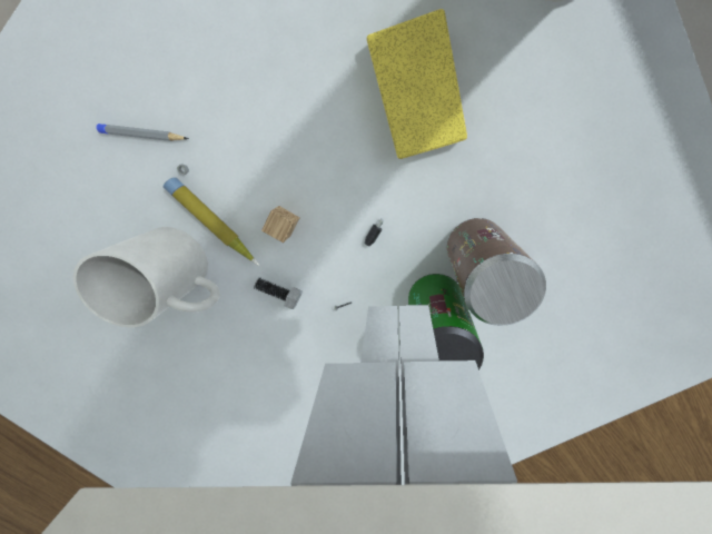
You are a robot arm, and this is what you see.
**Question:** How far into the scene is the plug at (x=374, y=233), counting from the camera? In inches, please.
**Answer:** 14.2

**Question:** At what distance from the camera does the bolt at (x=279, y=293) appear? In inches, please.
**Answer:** 15.7

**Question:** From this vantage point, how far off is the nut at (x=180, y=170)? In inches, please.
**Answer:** 14.7

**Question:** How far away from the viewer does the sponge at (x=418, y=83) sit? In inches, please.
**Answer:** 11.2

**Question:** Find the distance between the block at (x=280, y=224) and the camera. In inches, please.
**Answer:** 14.0

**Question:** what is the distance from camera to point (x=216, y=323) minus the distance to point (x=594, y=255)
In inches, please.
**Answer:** 4.1

